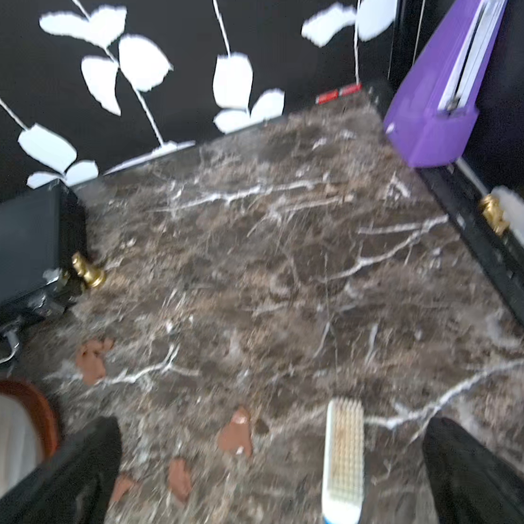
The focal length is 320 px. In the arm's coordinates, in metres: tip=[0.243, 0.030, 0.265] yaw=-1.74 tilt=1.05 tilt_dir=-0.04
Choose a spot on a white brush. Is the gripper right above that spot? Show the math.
White brush: pixel (343, 487)
Spot straight below the gripper: (327, 458)
Gap right in the picture ≈ 0.013 m
Gap up in the picture ≈ -0.020 m
Picture right, in the arm's axes = (cos(yaw), sin(yaw)) = (cos(-1.74), sin(-1.74)) = (-0.168, -0.986)
Picture up, in the arm's axes = (-sin(yaw), cos(yaw)) = (0.986, -0.168)
Move = gap right × picture right + gap up × picture up = 0.013 × (-0.168, -0.986) + (-0.020) × (0.986, -0.168) = (-0.022, -0.009) m
New position = tip + move = (0.243, 0.030) + (-0.022, -0.009) = (0.221, 0.021) m
Distance to move = √((-0.022)² + (-0.009)²) = 0.024 m
Lined up (within 0.02 m)? 0.024 ≥ 0.02, so no
